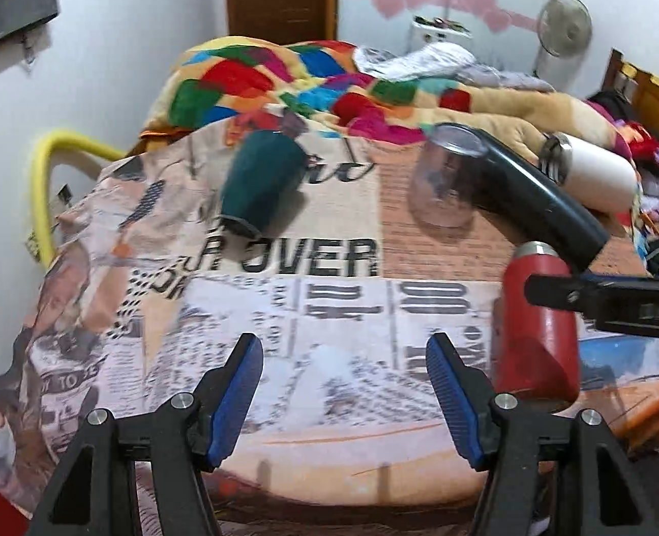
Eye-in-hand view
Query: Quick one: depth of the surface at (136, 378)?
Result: Approx. 9.5 inches.
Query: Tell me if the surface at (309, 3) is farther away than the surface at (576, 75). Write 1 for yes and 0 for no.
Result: 1
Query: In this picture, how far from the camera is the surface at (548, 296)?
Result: Approx. 5.3 inches.
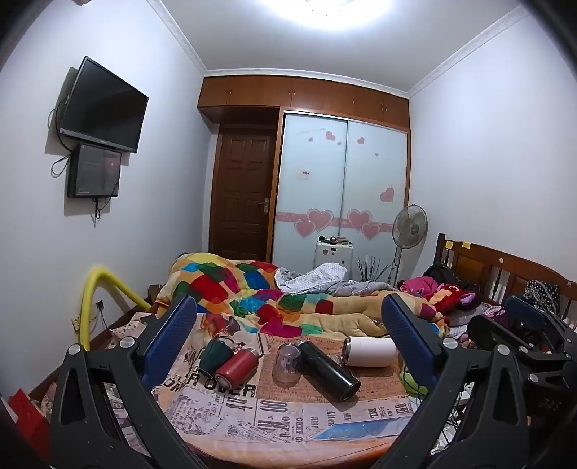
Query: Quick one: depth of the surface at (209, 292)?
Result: Approx. 35.2 inches.
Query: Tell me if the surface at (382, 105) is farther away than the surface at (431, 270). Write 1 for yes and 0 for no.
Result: 1
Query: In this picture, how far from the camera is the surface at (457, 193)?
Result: Approx. 56.2 inches.
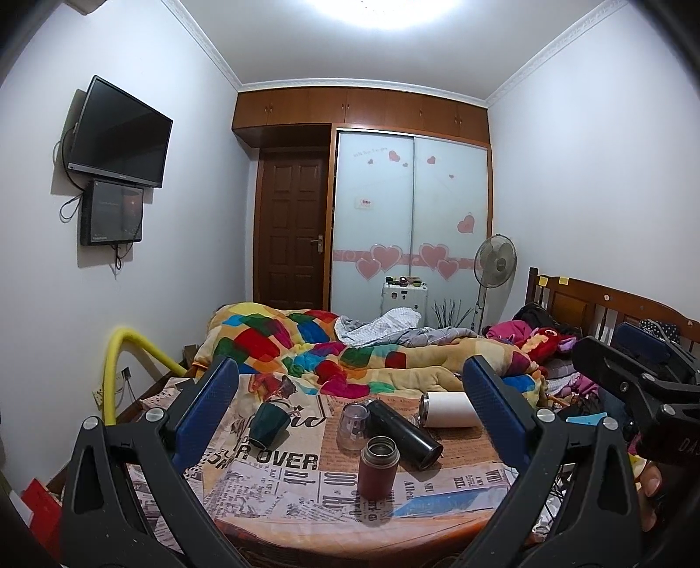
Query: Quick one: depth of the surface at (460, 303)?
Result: Approx. 95.6 inches.
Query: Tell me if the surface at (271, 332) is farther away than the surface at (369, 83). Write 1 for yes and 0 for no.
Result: 0
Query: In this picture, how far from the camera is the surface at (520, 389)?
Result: Approx. 29.1 inches.
